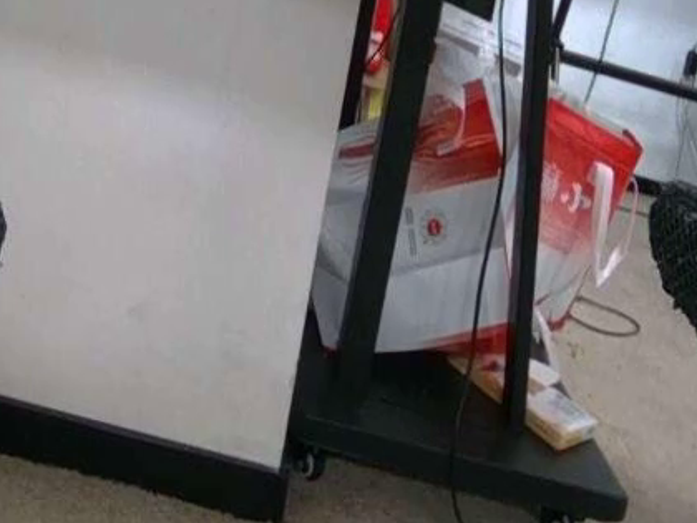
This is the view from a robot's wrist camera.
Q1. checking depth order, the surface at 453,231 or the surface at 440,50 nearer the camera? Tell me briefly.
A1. Going with the surface at 453,231.

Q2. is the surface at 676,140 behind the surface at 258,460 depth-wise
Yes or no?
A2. yes

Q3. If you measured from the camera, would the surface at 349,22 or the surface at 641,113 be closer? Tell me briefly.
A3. The surface at 349,22 is closer.

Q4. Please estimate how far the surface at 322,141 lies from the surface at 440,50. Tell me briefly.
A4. ~46 centimetres

